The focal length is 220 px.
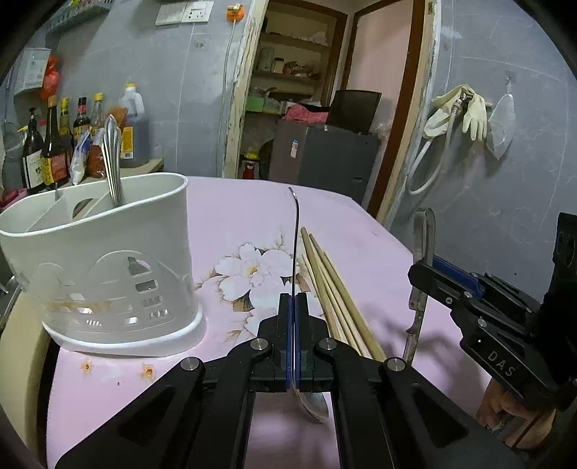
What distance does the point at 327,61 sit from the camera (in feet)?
4.79

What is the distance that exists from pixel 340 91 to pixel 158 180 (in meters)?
1.65

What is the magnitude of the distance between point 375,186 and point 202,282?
99.8 centimetres

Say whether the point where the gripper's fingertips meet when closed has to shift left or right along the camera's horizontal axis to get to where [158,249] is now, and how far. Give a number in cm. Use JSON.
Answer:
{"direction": "left", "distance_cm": 7.2}

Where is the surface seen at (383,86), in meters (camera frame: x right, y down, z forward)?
(0.585, -0.981, 1.031)

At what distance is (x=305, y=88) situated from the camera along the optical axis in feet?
5.36

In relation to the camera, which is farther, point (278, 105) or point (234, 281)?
point (278, 105)

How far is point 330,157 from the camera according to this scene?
111.3 cm

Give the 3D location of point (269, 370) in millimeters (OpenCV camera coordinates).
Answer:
(-7, 44, 68)

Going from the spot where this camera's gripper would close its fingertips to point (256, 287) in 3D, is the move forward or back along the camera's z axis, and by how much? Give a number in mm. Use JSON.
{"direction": "forward", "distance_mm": 98}

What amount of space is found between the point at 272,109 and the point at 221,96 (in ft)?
4.22

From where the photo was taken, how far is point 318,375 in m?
0.07

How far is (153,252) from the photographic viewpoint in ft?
0.35

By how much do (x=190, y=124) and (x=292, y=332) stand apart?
686 mm

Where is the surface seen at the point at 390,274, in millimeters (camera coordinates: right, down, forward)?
(143, 44, 288)

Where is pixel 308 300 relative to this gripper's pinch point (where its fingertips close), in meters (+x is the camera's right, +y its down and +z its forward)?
(0.020, 0.026, 0.100)

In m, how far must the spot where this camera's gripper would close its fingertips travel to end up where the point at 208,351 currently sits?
0.09

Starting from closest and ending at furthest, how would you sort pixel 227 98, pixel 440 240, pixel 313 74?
pixel 227 98 < pixel 440 240 < pixel 313 74

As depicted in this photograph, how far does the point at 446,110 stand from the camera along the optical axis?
577mm

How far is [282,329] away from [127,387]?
0.15 meters

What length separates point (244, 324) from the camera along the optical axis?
187mm

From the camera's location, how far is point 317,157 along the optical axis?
108.6cm

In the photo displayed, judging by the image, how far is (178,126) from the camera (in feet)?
1.79

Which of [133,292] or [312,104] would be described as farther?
[312,104]

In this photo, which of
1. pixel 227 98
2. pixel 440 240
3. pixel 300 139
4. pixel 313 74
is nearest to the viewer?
pixel 227 98

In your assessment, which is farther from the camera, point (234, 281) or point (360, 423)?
point (234, 281)

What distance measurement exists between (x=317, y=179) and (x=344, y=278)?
38.77 inches
